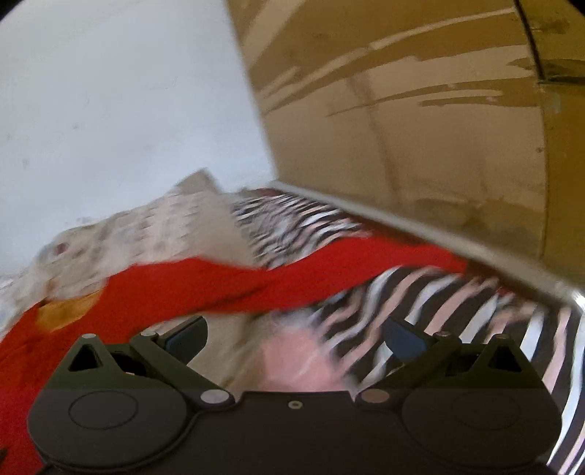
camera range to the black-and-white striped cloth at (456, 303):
184 mm.
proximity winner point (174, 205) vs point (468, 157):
Point (468, 157).
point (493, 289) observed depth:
199 mm.
